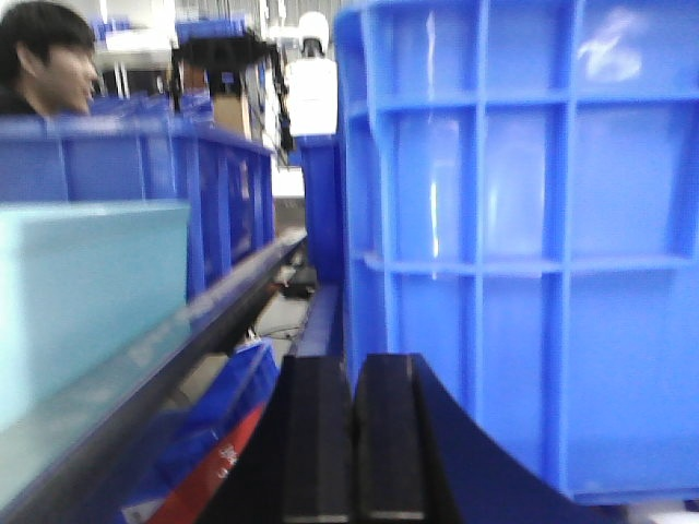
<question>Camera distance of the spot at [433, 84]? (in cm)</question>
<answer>18.8 centimetres.</answer>
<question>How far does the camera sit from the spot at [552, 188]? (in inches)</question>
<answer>7.6 inches.</answer>
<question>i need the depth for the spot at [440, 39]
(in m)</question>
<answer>0.186 metres.</answer>
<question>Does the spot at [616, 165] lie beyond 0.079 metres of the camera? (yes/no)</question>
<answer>Yes.</answer>
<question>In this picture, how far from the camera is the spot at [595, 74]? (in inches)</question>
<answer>7.3 inches.</answer>
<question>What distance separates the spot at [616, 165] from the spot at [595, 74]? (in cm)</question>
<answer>3.2 centimetres.</answer>
